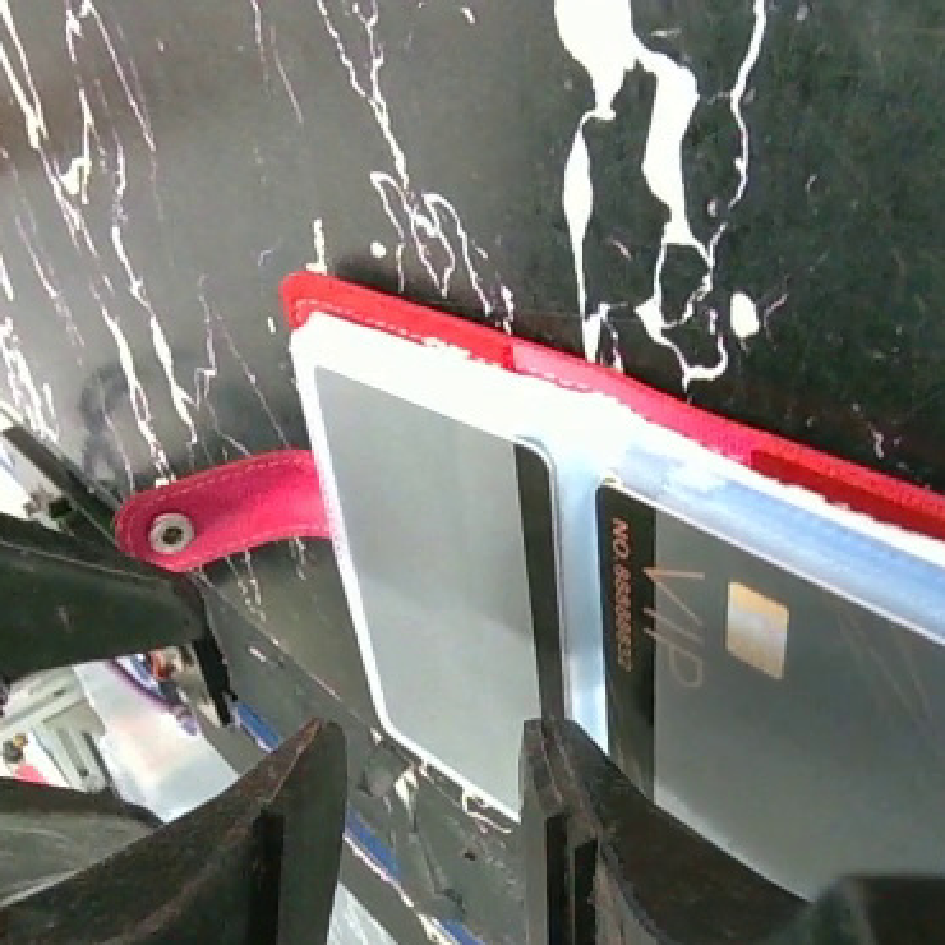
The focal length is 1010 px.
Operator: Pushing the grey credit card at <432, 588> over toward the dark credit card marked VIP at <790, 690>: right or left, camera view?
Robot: right
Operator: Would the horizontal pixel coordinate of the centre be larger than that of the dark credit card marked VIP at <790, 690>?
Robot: no
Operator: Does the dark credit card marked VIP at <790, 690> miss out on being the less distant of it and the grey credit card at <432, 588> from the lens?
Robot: no
